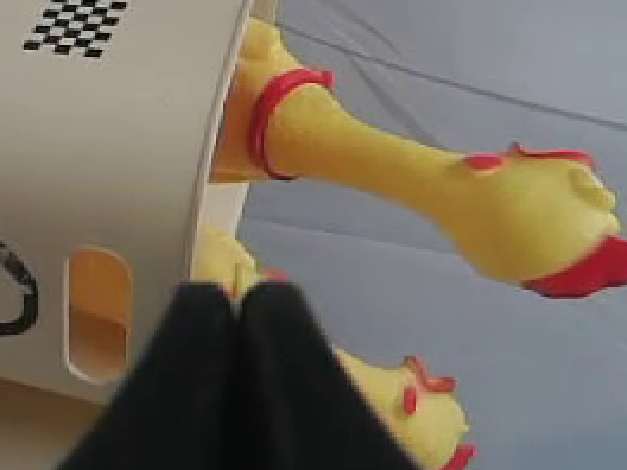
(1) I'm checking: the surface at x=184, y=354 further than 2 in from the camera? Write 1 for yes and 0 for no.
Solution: 1
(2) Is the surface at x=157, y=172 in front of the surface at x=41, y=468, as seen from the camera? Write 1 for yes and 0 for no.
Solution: 1
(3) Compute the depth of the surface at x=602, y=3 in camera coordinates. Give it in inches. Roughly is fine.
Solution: ~31 in.
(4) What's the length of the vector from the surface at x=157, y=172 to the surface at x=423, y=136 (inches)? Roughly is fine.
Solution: ~17 in.
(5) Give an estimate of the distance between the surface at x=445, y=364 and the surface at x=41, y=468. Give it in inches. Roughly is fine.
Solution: ~17 in.
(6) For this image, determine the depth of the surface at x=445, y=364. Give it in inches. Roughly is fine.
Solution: ~37 in.
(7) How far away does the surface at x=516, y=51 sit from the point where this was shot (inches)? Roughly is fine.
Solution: ~32 in.
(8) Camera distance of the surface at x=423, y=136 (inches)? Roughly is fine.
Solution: ~34 in.
